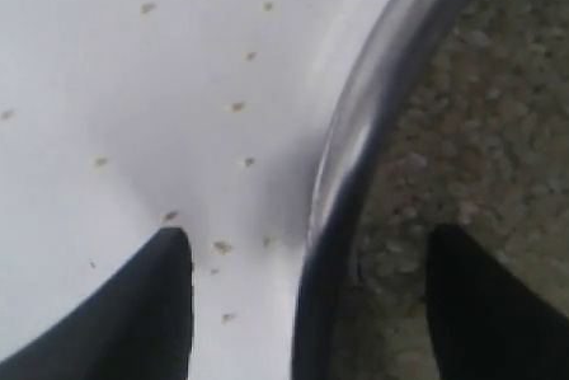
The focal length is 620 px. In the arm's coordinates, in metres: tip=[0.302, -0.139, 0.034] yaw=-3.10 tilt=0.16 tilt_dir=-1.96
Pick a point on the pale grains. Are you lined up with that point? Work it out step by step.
Pale grains: pixel (531, 83)
Going straight down, the gripper lands at: (303, 240)
Gap right in the picture ≈ 0.042 m
Gap up in the picture ≈ 0.036 m
Picture right, in the arm's axes = (cos(yaw), sin(yaw)) = (cos(-3.10), sin(-3.10)) = (-0.999, -0.042)
Picture up, in the arm's axes = (-sin(yaw), cos(yaw)) = (0.042, -0.999)
Move = gap right × picture right + gap up × picture up = 0.042 × (-0.999, -0.042) + 0.036 × (0.042, -0.999) = (-0.040, -0.038) m
Target = tip + move = (0.302, -0.139) + (-0.040, -0.038) = (0.262, -0.177) m
Distance to move = √((-0.040)² + (-0.038)²) = 0.055 m
Lined up (within 0.02 m)? 0.055 ≥ 0.02, so no
